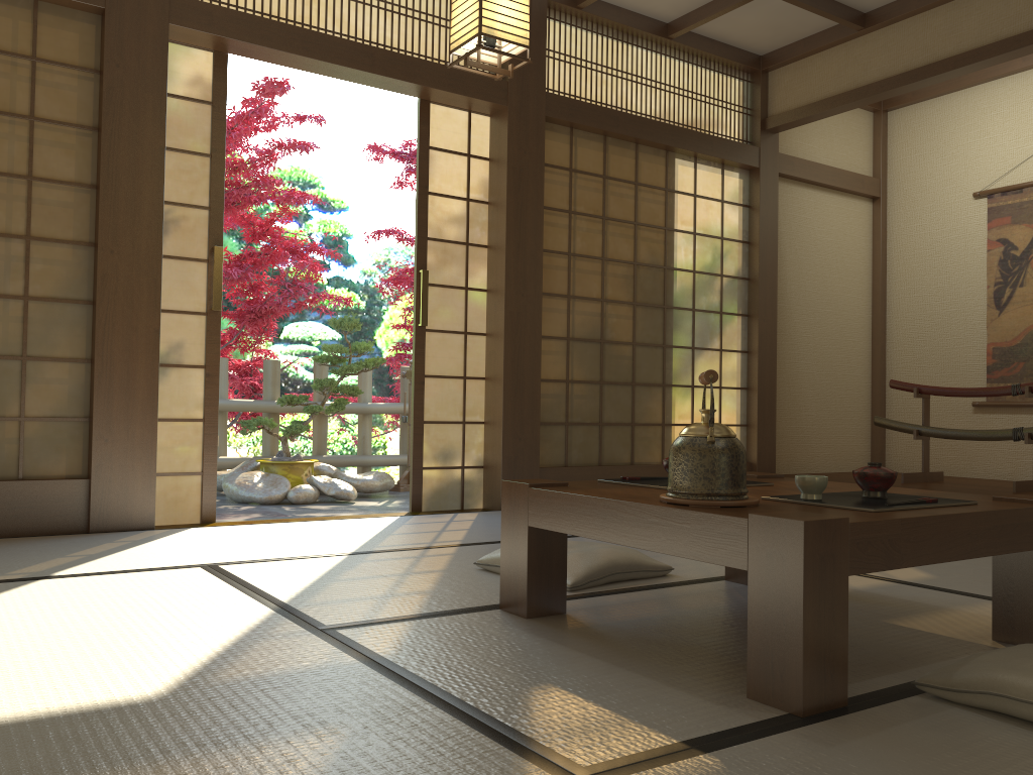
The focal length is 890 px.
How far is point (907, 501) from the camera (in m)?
2.00
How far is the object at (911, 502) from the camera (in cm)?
199.2
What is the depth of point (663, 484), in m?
2.54
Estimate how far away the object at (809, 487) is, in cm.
207.6
